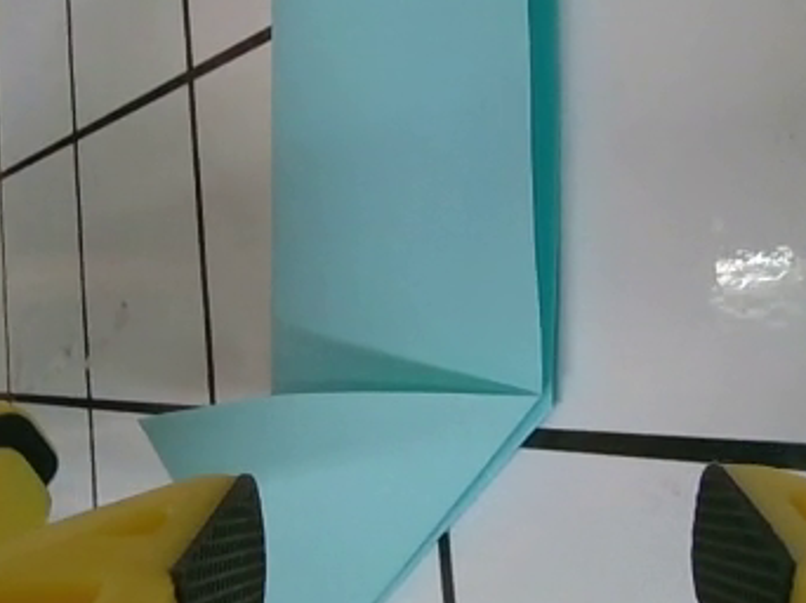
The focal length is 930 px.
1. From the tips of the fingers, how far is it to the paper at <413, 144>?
The gap is 0.115 m.
